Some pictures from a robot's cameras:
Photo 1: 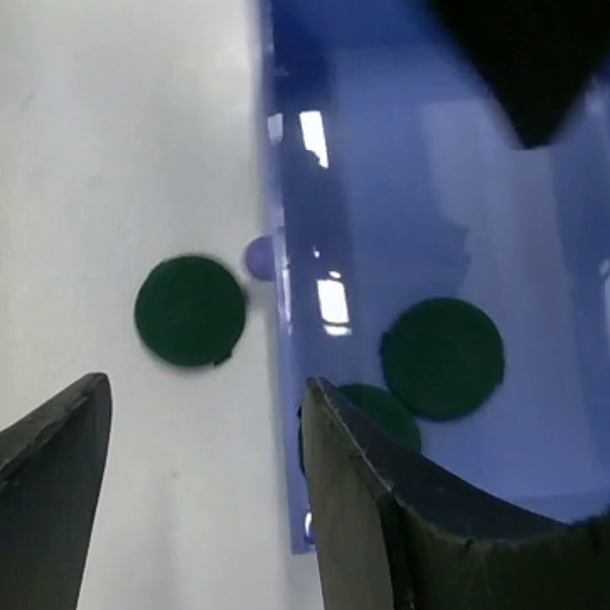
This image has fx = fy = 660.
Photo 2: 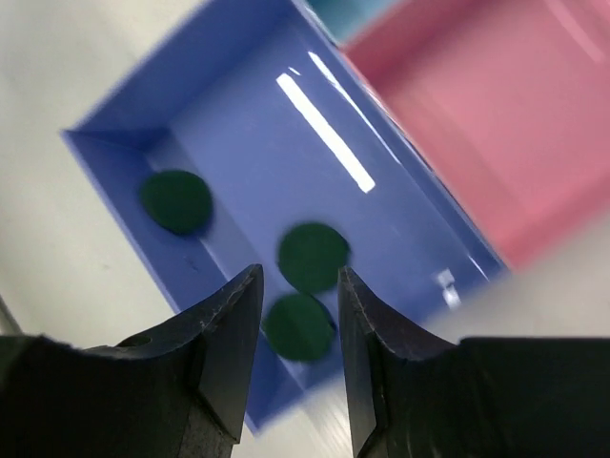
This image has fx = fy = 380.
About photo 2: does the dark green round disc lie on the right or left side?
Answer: left
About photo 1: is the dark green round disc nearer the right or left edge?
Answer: left
